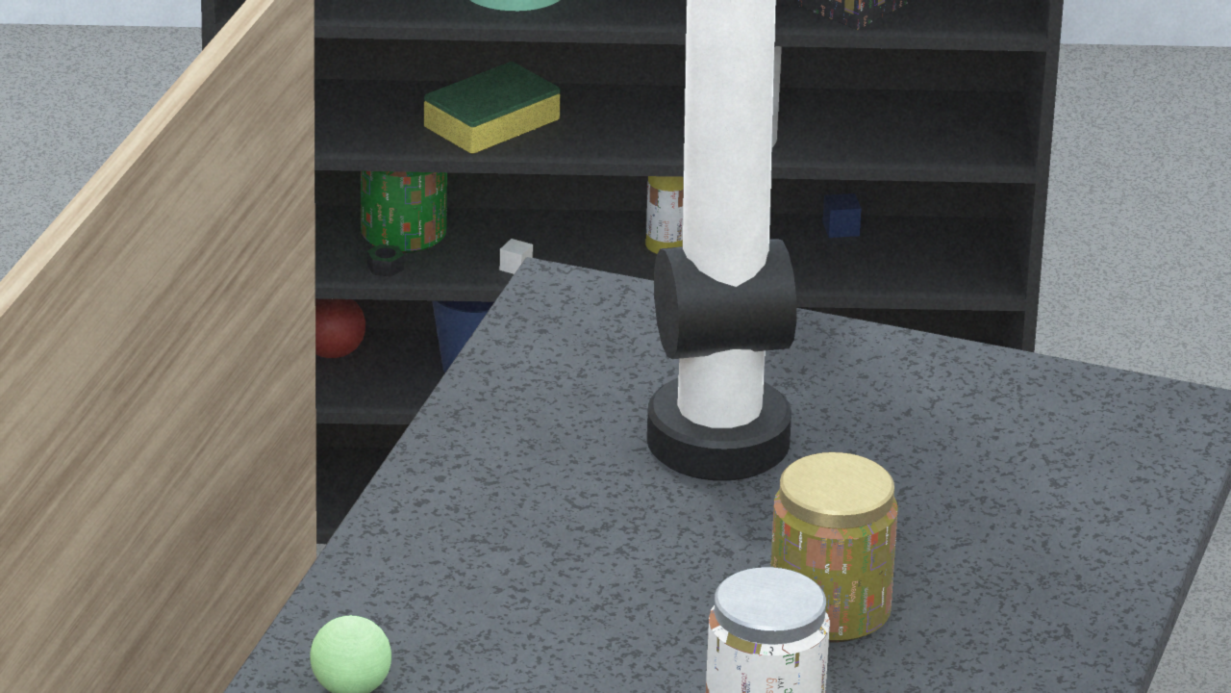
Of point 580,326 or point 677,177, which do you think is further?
point 677,177

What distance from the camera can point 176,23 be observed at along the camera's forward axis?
5928 millimetres

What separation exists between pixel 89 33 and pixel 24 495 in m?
2.444

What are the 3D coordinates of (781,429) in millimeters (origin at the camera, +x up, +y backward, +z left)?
(-63, -3696, -125)

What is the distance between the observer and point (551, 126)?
481.1 cm

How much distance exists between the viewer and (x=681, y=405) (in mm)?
3704

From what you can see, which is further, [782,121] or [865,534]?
[782,121]

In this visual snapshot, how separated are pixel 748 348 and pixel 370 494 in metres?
0.302

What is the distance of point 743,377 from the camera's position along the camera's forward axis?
12.048ft

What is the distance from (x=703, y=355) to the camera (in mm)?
3658

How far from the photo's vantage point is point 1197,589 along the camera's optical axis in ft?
16.221

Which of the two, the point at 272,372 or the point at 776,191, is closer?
the point at 272,372

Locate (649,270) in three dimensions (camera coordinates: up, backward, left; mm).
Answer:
(75, -4862, -34)

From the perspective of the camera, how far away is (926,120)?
190.65 inches

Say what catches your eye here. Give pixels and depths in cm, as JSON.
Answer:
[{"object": "jar", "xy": [767, 634], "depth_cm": 332.2}]

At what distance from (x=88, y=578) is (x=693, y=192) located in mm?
540

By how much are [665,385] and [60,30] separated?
2.322m

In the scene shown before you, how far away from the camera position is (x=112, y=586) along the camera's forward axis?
3732 mm
